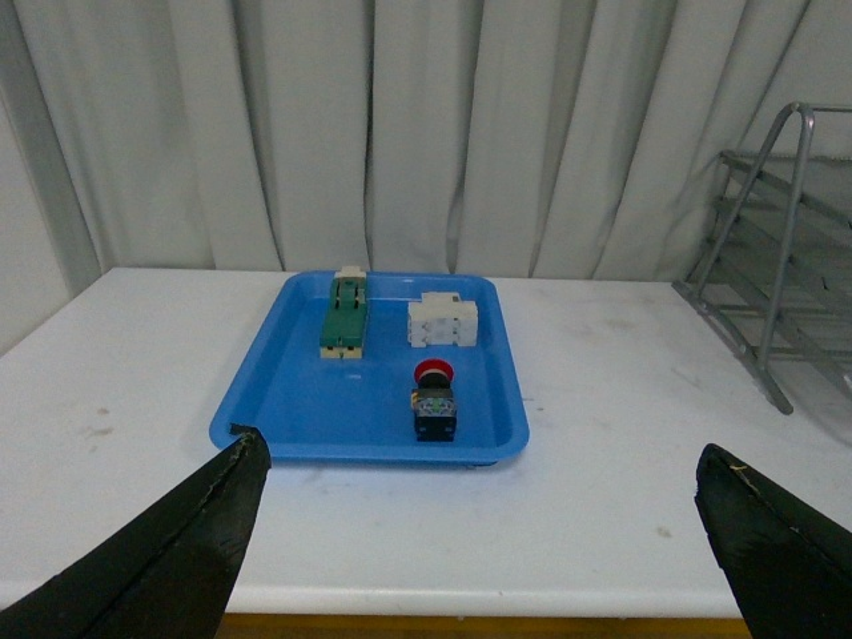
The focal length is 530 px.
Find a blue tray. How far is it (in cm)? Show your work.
Location: (314, 406)
Endpoints: (243, 364), (514, 370)
Span in pixels = sqrt((514 - 243)^2 + (370 - 364)^2) = 271 px
Real span: about 25.6 cm
Distance = focal length * real span / span in pixels = 530 * 25.6 / 271 = 50.1 cm
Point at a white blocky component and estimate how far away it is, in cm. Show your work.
Location: (442, 318)
Endpoints: (409, 320), (477, 320)
Span in pixels = 477 - 409 = 68 px
Real span: about 7.3 cm
Distance = focal length * real span / span in pixels = 530 * 7.3 / 68 = 56.9 cm
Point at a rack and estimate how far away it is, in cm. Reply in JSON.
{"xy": [791, 266], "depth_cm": 52.2}
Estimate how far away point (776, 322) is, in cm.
55.5
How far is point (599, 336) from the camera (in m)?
0.63
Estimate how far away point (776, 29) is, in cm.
57.3
